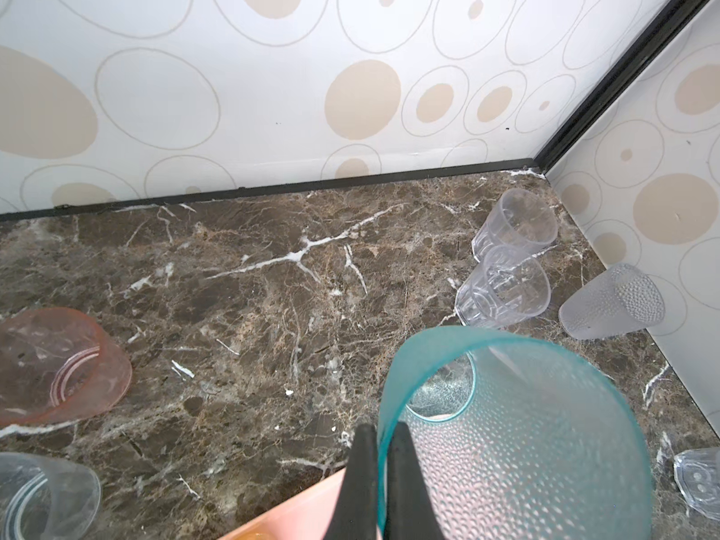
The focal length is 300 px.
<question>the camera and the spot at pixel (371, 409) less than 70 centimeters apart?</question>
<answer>yep</answer>
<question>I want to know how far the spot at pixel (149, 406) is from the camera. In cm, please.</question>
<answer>29.1 centimeters</answer>
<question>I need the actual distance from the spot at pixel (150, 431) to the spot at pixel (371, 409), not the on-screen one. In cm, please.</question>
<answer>20.1 centimeters</answer>
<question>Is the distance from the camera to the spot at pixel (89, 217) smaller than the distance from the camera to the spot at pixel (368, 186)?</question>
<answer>yep</answer>
